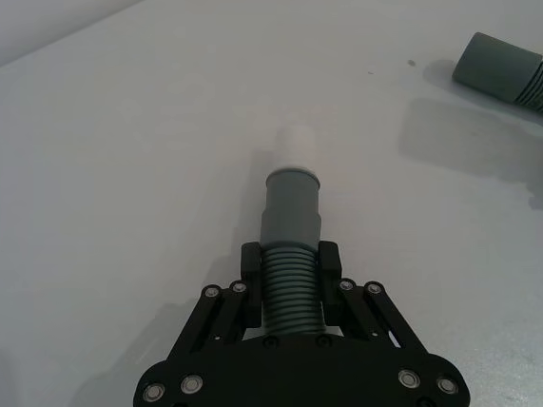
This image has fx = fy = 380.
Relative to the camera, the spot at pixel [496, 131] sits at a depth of 0.210 m.
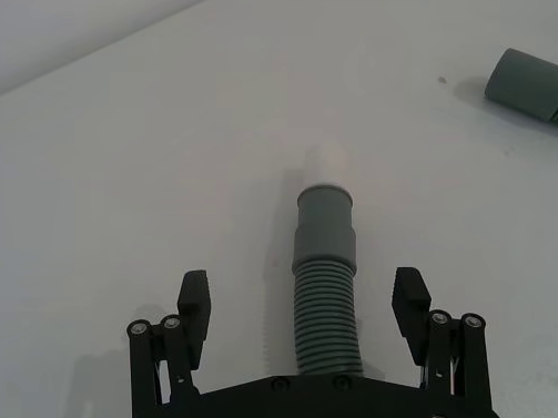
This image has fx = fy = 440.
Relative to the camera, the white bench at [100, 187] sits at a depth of 0.238 m.
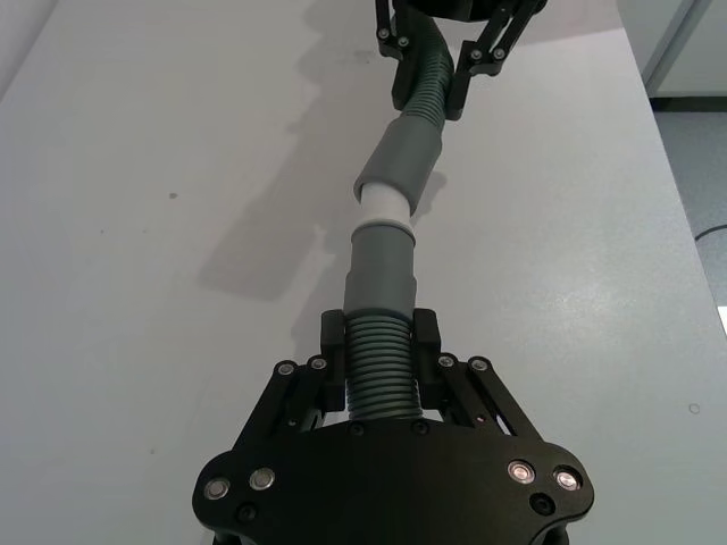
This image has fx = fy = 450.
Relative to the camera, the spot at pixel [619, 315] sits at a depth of 0.238 m.
